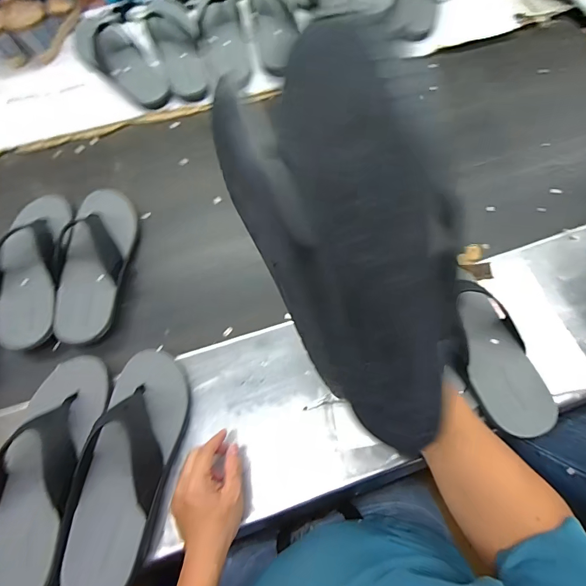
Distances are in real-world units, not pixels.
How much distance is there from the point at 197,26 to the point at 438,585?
3.457 feet

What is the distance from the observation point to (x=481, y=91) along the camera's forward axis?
765 millimetres

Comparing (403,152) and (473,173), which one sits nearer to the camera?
(403,152)

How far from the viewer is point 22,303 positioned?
0.603m

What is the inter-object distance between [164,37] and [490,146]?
0.724 meters

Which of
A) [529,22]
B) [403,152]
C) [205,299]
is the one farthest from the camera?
[529,22]

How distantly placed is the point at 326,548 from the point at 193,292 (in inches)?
16.38

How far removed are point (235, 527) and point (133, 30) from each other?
3.154 ft

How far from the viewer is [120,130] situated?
81.6 cm

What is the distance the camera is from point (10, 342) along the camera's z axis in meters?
0.582

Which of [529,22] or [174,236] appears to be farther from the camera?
[529,22]

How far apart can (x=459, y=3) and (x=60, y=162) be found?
3.212ft

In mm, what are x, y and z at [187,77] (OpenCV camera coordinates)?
(-233, -478, 866)

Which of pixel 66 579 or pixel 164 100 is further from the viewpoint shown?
pixel 164 100

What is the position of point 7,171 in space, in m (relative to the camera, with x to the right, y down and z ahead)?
(-0.551, -0.233, 0.764)

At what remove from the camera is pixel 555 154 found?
0.703 m

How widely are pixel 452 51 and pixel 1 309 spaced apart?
1035 mm

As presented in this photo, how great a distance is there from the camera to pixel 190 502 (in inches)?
16.37

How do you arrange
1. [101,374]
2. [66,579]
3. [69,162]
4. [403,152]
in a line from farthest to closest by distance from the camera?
[69,162]
[101,374]
[66,579]
[403,152]

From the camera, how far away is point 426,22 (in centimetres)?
89.1

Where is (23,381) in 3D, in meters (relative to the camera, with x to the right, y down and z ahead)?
(-0.401, 0.133, 0.581)

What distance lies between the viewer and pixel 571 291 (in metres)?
0.572

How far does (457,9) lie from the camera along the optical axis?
0.911 meters
